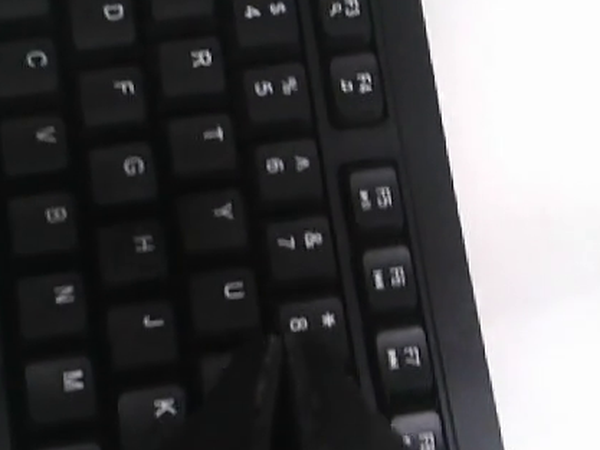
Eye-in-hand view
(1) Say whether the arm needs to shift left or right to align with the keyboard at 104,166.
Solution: left
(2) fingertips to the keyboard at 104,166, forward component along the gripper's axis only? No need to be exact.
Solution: 2 inches
